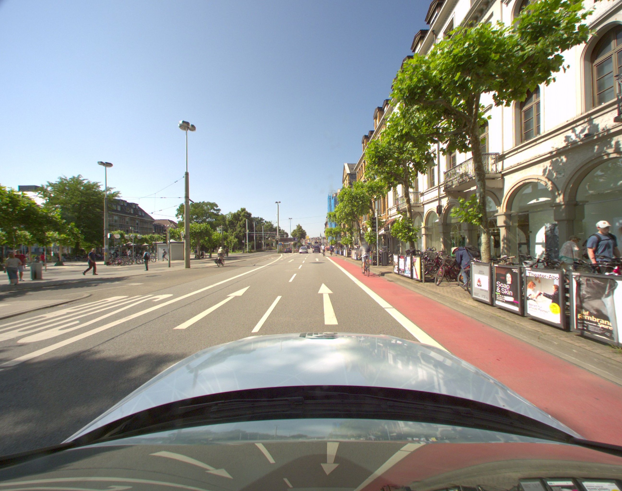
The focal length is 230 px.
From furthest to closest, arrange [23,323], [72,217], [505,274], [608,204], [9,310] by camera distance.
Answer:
[72,217] > [608,204] > [9,310] > [23,323] > [505,274]

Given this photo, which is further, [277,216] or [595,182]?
[277,216]

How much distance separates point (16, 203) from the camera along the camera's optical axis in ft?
38.6

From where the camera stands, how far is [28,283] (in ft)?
41.4

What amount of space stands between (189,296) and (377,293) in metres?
6.06

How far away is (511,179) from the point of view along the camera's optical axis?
10.1m

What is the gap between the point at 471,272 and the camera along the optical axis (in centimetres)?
591

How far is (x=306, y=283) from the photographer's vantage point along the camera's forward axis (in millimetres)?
9273

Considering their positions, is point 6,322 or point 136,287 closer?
point 6,322

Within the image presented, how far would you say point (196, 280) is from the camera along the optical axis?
1202 centimetres

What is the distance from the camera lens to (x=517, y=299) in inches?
181

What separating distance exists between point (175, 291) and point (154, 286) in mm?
2288

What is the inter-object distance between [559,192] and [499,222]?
8.83ft

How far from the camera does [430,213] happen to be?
17330 mm

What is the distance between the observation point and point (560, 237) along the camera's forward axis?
26.7 feet

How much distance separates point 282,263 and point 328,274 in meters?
11.2

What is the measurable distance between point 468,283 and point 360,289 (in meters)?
3.17

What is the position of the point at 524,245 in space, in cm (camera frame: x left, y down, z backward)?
(-1132, 7, -1257)

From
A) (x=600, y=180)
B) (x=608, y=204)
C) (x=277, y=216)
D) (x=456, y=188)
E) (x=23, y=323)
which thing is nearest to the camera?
(x=23, y=323)

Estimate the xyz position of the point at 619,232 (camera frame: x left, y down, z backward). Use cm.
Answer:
(-972, -36, -745)

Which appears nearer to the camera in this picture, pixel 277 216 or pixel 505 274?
pixel 505 274

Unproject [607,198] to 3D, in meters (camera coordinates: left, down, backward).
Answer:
(-9.99, -1.53, -7.94)

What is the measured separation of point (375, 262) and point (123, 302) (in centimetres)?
1471
